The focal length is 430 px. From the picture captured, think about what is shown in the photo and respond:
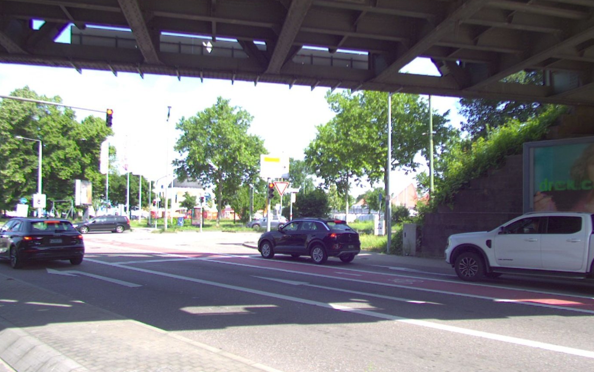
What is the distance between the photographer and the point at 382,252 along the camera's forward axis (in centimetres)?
1802

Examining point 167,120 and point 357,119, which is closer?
point 357,119

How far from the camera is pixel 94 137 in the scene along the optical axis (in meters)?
72.3

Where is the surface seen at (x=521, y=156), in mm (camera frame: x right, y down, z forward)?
(7777, -973, 14739)

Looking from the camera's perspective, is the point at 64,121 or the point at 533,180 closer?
the point at 533,180

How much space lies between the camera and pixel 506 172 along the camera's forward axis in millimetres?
15050

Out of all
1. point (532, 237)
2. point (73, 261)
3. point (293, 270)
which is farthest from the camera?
point (73, 261)

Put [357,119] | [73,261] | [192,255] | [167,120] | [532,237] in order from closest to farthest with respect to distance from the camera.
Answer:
[532,237], [73,261], [192,255], [357,119], [167,120]

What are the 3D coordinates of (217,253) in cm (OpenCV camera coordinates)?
(-335, 279, 1832)

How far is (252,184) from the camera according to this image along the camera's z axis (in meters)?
50.4

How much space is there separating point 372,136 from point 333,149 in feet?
10.9

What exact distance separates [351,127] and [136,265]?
1933 cm

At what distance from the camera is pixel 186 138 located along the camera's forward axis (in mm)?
47362

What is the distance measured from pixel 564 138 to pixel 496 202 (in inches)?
116

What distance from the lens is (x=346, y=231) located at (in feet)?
47.8

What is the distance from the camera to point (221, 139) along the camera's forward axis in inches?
1754

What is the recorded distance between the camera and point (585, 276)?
940cm

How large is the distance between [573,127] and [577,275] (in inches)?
266

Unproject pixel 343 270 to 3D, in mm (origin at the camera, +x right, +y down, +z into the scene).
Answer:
(1419, 2472, 12920)

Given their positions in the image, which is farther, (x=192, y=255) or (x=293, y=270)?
(x=192, y=255)

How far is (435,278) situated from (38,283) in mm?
9395

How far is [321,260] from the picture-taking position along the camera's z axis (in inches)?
561

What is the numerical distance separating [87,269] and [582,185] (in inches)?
587
